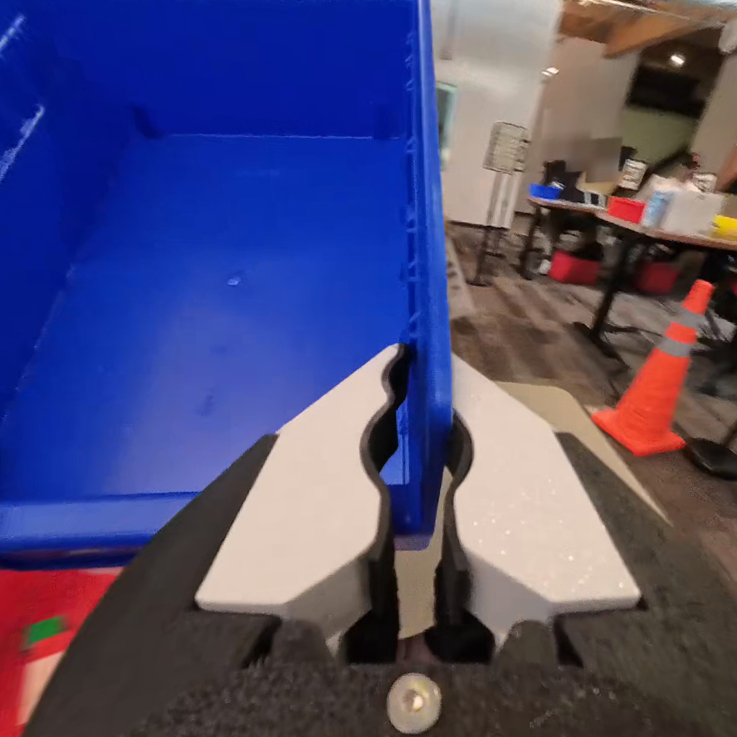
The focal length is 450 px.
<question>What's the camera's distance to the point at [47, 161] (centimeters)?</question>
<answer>26.5</answer>
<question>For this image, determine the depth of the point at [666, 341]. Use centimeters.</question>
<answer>166.2</answer>
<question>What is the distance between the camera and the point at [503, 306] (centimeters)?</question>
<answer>339.0</answer>
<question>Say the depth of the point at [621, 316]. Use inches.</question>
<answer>138.2</answer>
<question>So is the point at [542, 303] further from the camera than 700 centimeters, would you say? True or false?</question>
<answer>false</answer>
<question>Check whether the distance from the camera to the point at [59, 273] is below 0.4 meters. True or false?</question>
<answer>true</answer>
